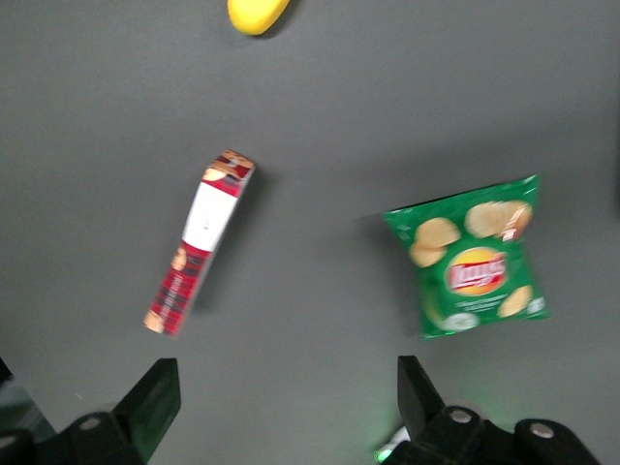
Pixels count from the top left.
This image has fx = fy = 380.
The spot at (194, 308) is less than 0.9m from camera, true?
yes
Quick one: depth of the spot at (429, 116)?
around 0.440m
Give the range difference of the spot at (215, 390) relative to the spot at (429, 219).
around 0.182m
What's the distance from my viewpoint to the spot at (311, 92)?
around 0.439m
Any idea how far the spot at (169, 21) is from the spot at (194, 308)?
around 0.380m
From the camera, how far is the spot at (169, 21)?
around 0.420m
